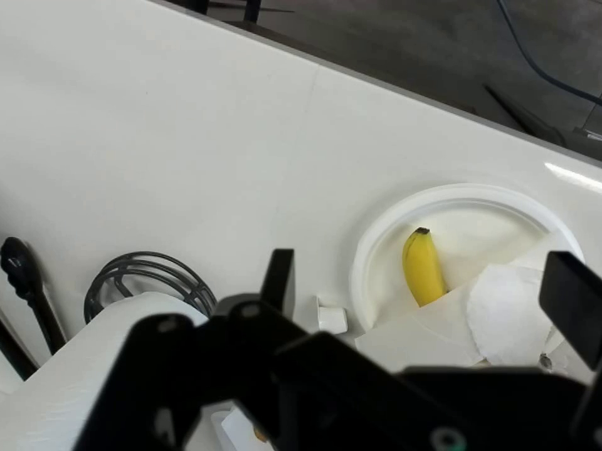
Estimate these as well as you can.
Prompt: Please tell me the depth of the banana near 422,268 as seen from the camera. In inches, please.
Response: Roughly 17.3 in from the viewpoint.

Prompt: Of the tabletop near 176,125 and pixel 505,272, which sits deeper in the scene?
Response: The tabletop near 176,125.

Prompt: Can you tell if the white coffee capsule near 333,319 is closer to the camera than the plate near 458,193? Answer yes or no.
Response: No.

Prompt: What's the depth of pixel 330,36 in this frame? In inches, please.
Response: Roughly 47.8 in.

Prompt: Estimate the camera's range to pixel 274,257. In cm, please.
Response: About 15.1 cm.

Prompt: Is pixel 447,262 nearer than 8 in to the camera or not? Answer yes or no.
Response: No.

